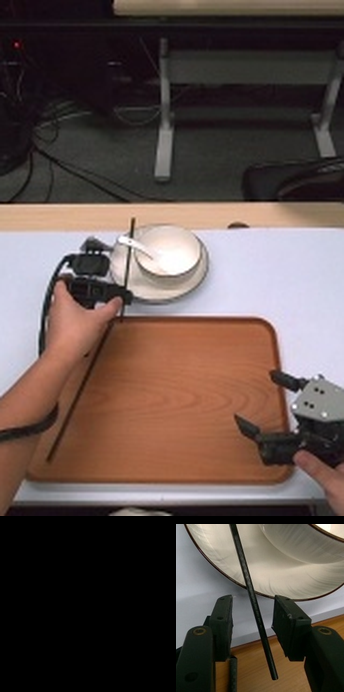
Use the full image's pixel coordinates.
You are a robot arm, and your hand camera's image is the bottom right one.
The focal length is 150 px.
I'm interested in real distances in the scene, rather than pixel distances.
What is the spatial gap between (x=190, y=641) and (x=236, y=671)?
0.069m

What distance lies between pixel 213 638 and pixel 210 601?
6.9 cm

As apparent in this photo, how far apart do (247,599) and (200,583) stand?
0.145 feet

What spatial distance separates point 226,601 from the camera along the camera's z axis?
3.58 inches

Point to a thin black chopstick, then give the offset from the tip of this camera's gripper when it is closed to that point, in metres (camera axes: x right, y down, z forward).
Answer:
(252,599), offset (-0.003, -0.008, -0.005)

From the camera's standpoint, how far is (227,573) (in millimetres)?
115

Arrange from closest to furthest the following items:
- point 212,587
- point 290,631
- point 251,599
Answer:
point 290,631, point 251,599, point 212,587

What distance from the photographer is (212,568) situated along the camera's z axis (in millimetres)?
136

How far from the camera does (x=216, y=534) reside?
132 mm

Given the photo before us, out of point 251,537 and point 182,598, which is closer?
point 182,598

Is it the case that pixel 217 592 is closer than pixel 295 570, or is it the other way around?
pixel 217 592

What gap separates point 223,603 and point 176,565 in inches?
2.85

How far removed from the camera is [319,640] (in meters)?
0.068

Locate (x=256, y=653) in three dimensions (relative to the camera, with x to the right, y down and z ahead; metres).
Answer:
(-0.003, 0.038, 0.130)

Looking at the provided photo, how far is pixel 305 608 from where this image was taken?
0.528 ft

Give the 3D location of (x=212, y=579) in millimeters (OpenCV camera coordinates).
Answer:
(-43, -26, 133)

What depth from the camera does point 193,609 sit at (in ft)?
0.402

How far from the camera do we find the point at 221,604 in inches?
3.42
